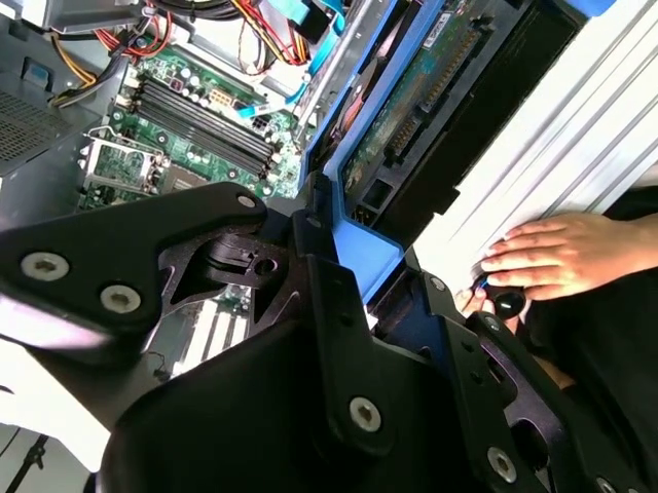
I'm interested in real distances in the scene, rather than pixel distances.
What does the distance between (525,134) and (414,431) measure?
0.426m

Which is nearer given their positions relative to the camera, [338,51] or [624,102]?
[338,51]

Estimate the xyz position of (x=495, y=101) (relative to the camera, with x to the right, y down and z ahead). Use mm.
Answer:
(47, -41, 114)

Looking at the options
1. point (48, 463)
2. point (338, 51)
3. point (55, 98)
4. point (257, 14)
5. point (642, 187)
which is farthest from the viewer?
point (48, 463)

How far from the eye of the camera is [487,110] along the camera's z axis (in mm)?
116

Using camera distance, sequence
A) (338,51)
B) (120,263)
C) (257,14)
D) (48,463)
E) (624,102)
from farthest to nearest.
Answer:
(48,463) → (624,102) → (257,14) → (338,51) → (120,263)

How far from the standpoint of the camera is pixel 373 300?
141mm

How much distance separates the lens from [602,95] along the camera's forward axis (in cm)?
40.4

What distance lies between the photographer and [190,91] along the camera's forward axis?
369 mm

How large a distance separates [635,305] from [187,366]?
0.570 meters

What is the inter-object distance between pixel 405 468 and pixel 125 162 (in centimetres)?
41.9

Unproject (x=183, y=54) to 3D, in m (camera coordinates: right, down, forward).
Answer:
(-0.130, -0.171, 0.364)

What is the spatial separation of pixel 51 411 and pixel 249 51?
36.1 centimetres

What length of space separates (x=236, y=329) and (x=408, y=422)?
433mm

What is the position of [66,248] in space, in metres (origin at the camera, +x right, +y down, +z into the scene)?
(-0.045, 0.001, 0.069)

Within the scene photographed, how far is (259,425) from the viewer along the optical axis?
0.206 feet

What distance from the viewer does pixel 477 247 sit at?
494mm

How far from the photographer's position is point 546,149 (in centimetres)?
43.2

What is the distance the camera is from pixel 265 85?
382mm

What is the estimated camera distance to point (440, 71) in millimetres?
118

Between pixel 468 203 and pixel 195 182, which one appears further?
pixel 468 203

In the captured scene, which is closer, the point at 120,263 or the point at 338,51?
the point at 120,263

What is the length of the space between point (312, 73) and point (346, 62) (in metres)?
0.074
